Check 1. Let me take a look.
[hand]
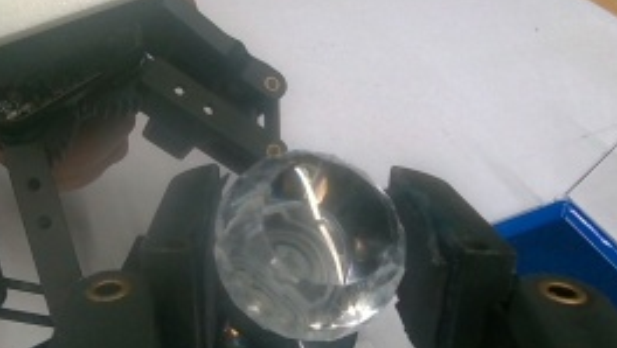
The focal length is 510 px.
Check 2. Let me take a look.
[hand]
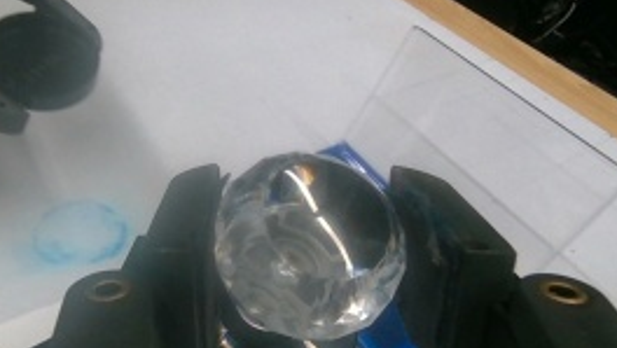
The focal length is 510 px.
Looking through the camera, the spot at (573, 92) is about 504 millimeters away.
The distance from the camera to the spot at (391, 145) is 339 millimeters.
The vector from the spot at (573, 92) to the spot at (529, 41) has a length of 1517 millimeters.
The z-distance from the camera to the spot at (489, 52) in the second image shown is 529 millimeters.
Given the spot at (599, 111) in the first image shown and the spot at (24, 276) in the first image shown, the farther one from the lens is the spot at (599, 111) in the first image shown.
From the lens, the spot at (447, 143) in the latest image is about 307 millimeters away.
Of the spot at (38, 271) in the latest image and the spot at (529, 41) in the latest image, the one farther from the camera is the spot at (529, 41) in the latest image.
